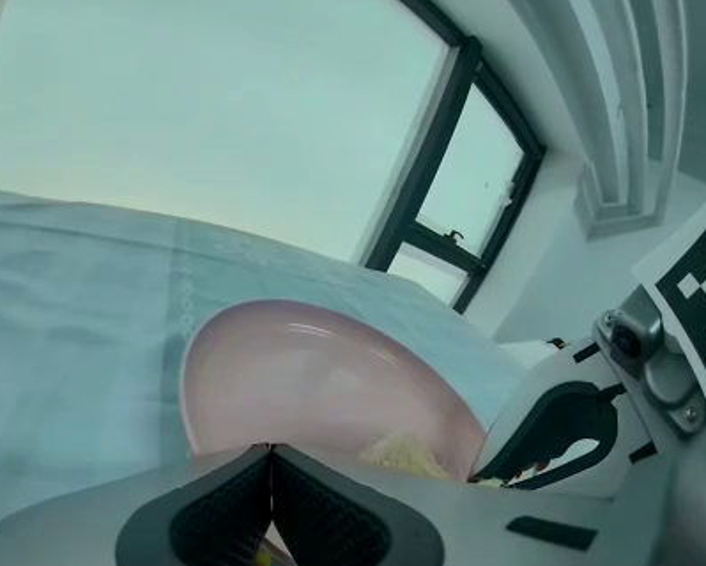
1. is the point at (503, 292) behind the point at (191, 289) depth-wise
True or false?
true
2. What's the depth to the point at (478, 230) (millimeters)? Number only.
1594
3. Next: the point at (275, 409) or the point at (291, 345), which is closer to the camera?
point at (275, 409)
4. Is the point at (400, 312) less than 200 millimetres away from where the picture was taken? True or false?
false
5. Give me the depth of the point at (75, 101). I need it in millimeters. Number only.
419
6. If I drew a straight line from the point at (275, 409) to the point at (291, 345), how long would it be (millimeters)? Number only.
80
